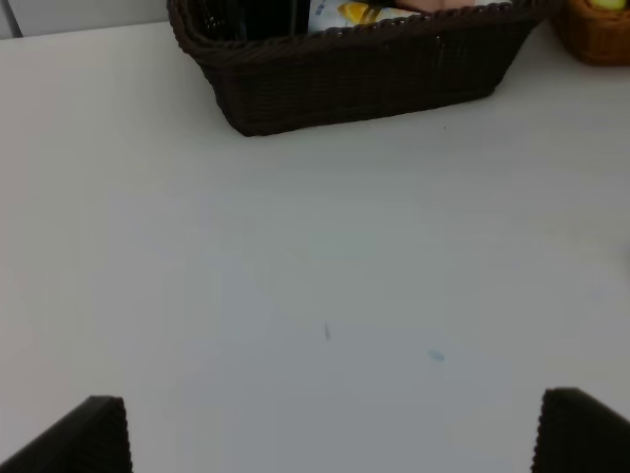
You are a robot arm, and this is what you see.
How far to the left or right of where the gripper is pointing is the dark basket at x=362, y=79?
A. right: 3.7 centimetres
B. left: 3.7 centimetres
A
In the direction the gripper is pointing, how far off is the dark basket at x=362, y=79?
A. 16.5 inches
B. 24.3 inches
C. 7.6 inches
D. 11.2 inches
A
